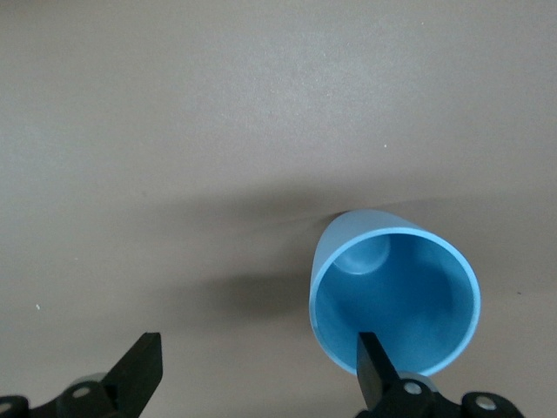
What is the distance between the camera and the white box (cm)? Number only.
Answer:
Not in this picture.
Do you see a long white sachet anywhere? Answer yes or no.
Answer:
No.
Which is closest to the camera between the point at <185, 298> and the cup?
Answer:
cup
